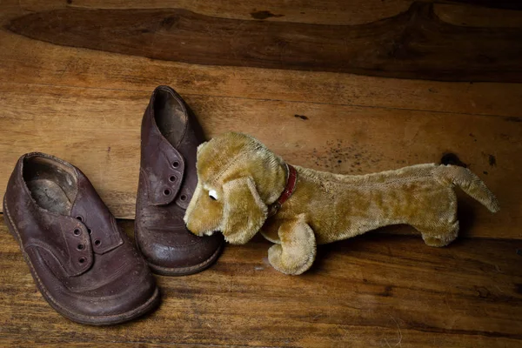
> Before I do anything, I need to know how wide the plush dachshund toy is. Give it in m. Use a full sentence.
The width across the plush dachshund toy works out to 0.074 meters.
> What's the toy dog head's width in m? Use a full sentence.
Side to side, the width of the toy dog head is about 0.058 meters.
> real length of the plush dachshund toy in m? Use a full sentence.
The physical length of the plush dachshund toy comes to roughly 0.231 meters.
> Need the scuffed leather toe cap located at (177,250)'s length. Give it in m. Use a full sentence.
The maximum extent of the scuffed leather toe cap located at (177,250) is roughly 0.064 meters.
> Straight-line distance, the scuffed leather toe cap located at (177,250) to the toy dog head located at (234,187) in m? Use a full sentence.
The real-world distance between the scuffed leather toe cap located at (177,250) and the toy dog head located at (234,187) is approximately 0.085 meters.
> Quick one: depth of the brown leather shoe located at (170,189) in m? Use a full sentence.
The brown leather shoe located at (170,189) sits 0.666 meters from the camera.
